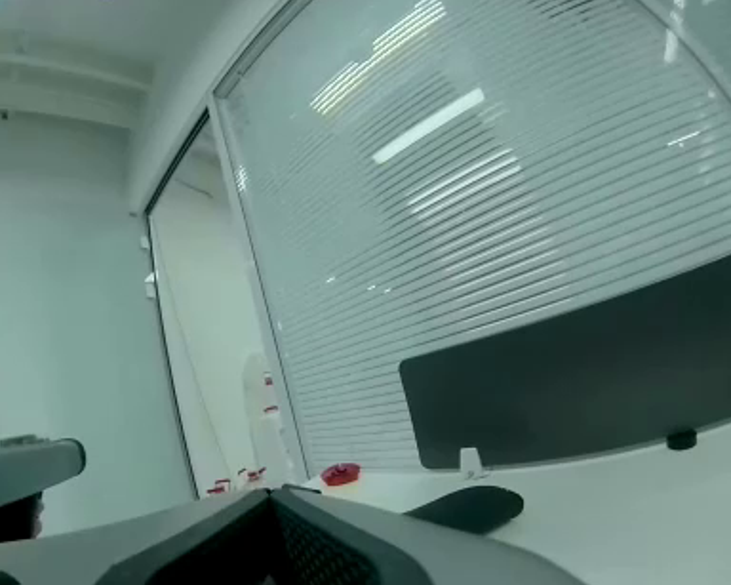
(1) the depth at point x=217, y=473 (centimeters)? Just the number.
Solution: 145.0
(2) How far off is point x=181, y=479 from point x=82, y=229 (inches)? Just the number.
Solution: 61.4
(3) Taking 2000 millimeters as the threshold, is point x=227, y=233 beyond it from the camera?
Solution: yes
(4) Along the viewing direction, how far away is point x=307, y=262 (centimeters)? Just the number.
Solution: 81.8
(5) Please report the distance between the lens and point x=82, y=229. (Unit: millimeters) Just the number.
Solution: 1132
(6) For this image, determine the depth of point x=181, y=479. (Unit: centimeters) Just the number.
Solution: 107.4
